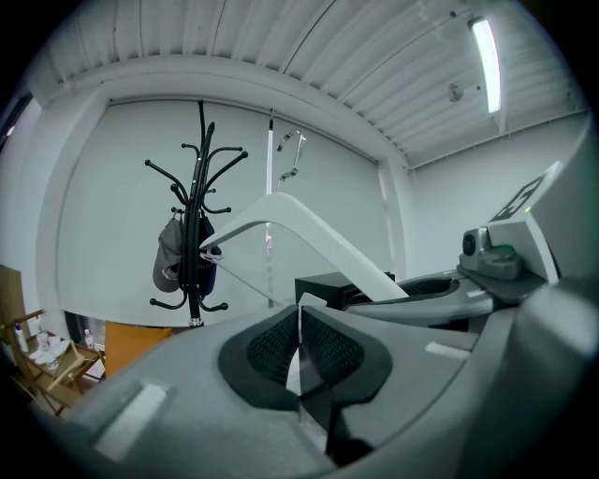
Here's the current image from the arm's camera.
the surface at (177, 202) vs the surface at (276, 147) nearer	the surface at (177, 202)
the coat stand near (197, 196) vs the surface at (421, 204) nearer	the coat stand near (197, 196)
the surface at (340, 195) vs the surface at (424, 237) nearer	the surface at (340, 195)
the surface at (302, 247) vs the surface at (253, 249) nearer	the surface at (253, 249)
